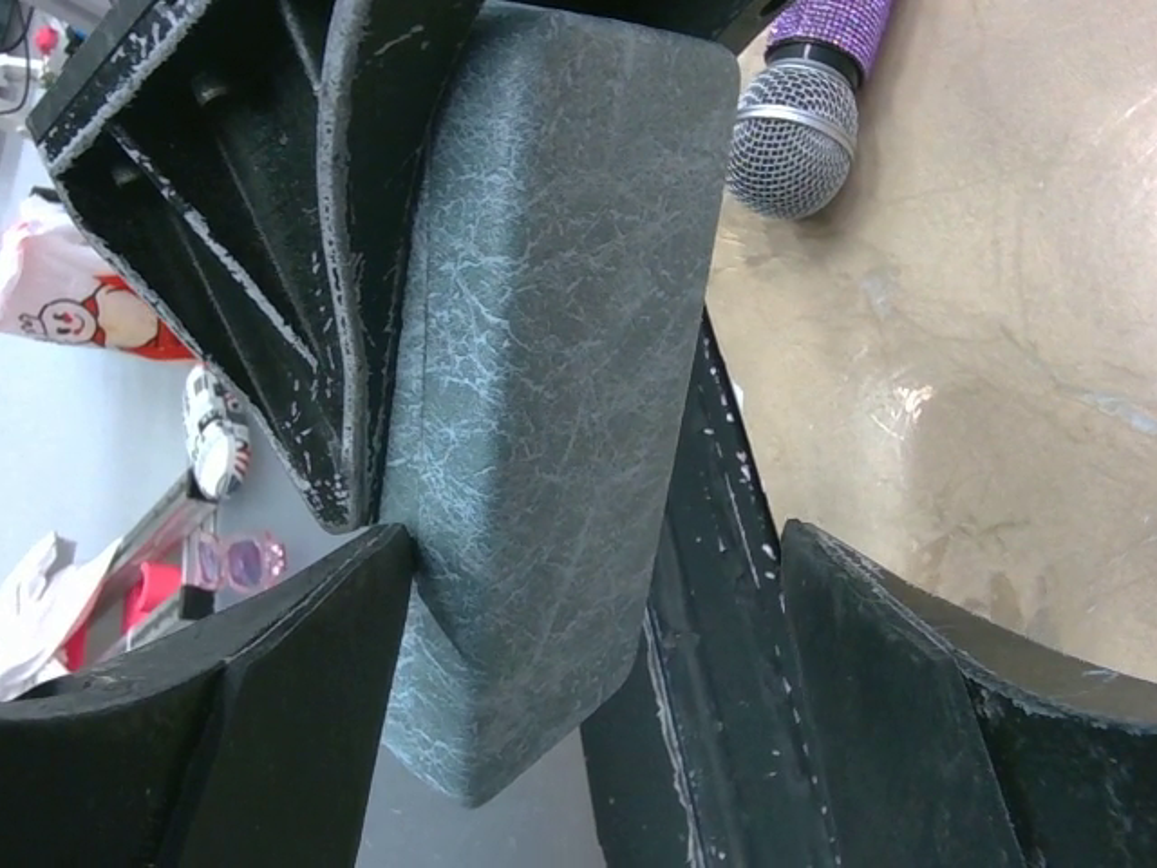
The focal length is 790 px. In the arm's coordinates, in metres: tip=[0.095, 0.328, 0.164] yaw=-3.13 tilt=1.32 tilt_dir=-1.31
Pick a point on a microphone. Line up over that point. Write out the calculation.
Microphone: pixel (796, 116)
Spot straight below the gripper: (926, 662)
Error right in the picture ≈ 0.008 m, ignoring height (the point only appears left of the landing spot because of the viewpoint)
Error up in the picture ≈ 0.181 m
Picture right, in the arm's axes = (cos(yaw), sin(yaw)) = (cos(-3.13), sin(-3.13)) = (-1.000, -0.012)
Picture up, in the arm's axes = (-sin(yaw), cos(yaw)) = (0.012, -1.000)
Move = error right · picture right + error up · picture up = 0.008 · (-1.000, -0.012) + 0.181 · (0.012, -1.000) = (-0.006, -0.181) m
Goal = tip + move = (0.095, 0.328) + (-0.006, -0.181) = (0.089, 0.147) m
Length of the move = √((-0.006)² + (-0.181)²) = 0.181 m
Lined up already (within 0.02 m)? 0.181 ≥ 0.02, so no
